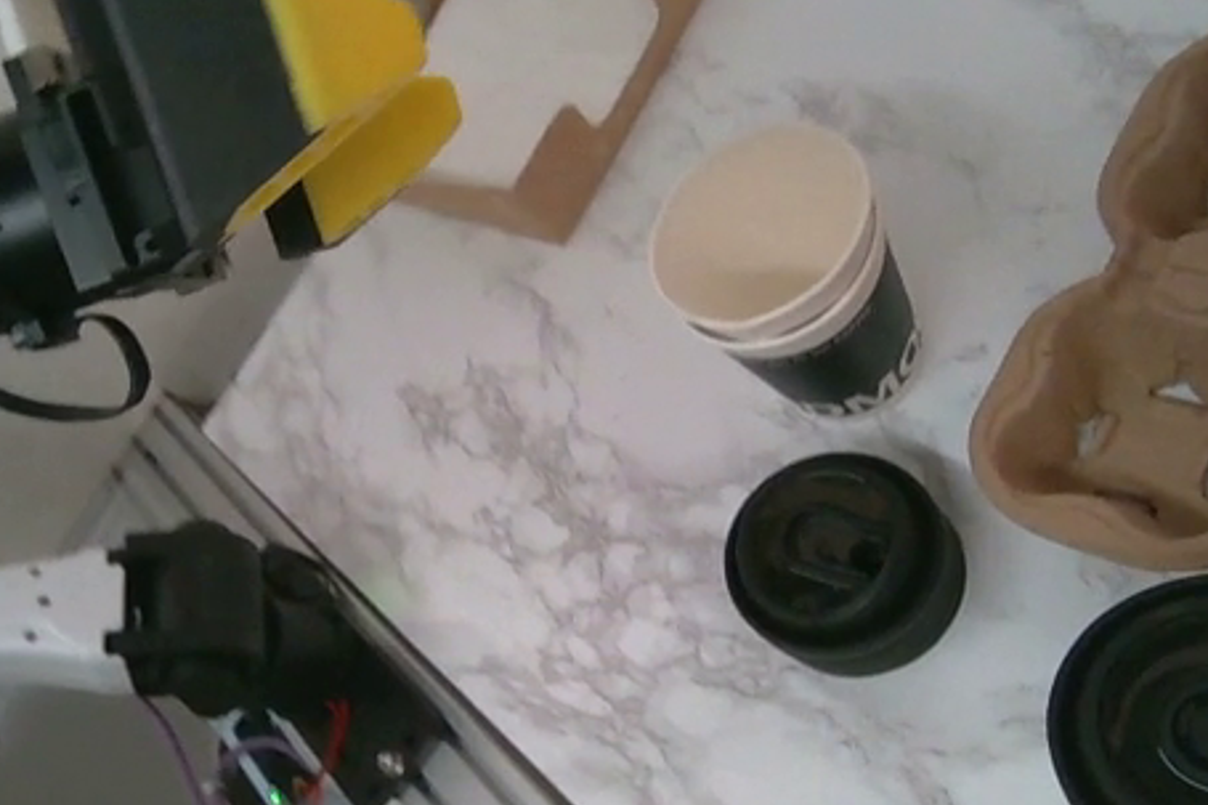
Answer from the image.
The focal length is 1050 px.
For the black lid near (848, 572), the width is 92 millimeters.
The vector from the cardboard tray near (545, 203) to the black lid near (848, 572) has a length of 297 millimeters.
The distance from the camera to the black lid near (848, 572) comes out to 412 millimeters.
